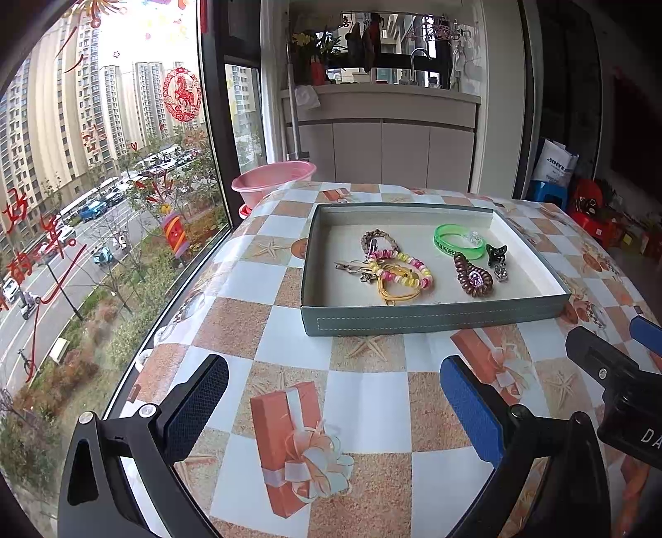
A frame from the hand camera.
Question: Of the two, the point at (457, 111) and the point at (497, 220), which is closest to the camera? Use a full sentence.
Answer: Weighing the point at (457, 111) against the point at (497, 220) for camera distance, the nearer is the point at (497, 220).

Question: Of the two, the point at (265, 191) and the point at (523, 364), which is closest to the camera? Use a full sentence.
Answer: Weighing the point at (265, 191) against the point at (523, 364) for camera distance, the nearer is the point at (523, 364).

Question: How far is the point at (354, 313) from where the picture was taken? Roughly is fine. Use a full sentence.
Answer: In this image, the depth of the point at (354, 313) is roughly 200 mm.

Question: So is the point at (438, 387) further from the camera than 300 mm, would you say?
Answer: No.

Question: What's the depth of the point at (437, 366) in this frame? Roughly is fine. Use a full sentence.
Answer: The distance between the lens and the point at (437, 366) is 190 mm.

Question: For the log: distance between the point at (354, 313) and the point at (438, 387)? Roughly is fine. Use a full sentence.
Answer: The actual distance between the point at (354, 313) and the point at (438, 387) is close to 90 mm.

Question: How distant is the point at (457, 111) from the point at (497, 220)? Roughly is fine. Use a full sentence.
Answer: Going straight from the point at (497, 220) to the point at (457, 111) covers 1268 mm.

